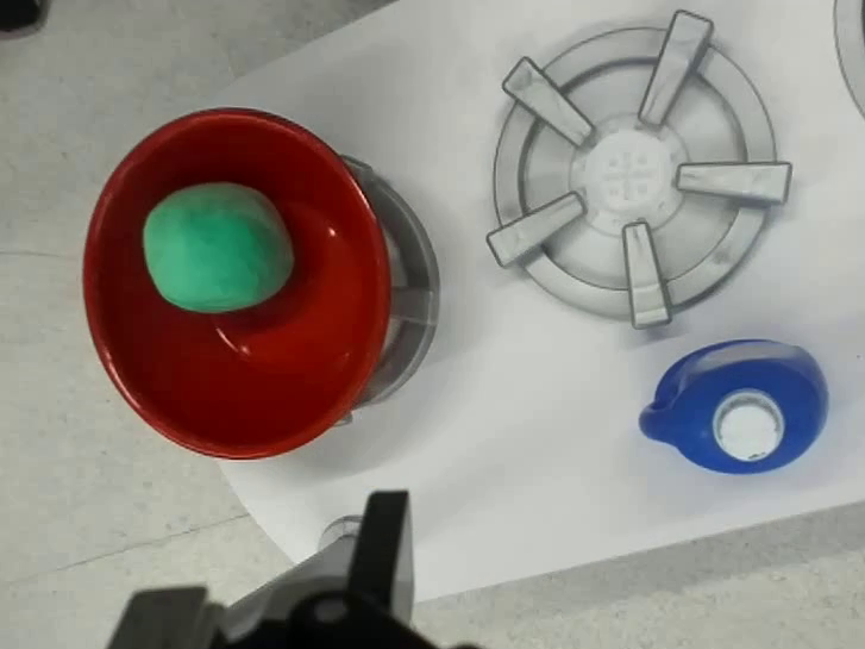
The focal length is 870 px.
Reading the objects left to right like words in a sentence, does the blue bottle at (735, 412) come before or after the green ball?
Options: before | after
after
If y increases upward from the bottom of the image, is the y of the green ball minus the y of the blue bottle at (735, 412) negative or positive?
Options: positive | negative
positive
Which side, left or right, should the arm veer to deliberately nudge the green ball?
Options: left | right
left
